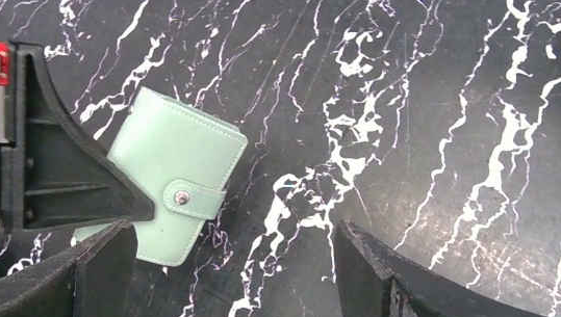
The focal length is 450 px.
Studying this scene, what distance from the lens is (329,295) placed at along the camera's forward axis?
330 mm

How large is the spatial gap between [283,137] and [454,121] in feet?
0.428

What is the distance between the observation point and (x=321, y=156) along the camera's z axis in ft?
1.184

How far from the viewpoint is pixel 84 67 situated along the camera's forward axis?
1.481 feet

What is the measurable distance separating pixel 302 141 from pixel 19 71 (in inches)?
8.39

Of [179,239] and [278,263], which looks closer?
[179,239]

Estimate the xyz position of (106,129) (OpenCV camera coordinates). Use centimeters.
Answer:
(-16.6, -2.8, 42.3)

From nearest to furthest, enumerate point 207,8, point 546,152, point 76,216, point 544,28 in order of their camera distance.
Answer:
point 76,216 → point 546,152 → point 544,28 → point 207,8

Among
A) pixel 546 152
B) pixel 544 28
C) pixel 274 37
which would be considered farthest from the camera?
pixel 274 37

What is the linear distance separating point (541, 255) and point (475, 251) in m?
0.040

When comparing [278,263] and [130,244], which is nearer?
[130,244]

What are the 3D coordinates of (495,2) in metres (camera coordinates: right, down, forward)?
(0.164, -0.119, 0.358)

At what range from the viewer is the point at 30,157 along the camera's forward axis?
0.234m

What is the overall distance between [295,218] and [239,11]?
19.9 cm

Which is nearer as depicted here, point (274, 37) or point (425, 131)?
point (425, 131)

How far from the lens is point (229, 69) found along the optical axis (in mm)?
405

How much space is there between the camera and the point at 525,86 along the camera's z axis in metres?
0.335

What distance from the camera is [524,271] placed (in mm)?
303

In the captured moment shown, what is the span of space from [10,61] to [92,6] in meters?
0.292

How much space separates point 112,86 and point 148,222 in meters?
0.203

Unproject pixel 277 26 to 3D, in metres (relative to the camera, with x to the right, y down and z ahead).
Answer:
(-0.004, -0.116, 0.404)

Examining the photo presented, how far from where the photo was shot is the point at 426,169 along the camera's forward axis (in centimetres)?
33.7

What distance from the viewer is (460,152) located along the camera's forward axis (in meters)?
0.335
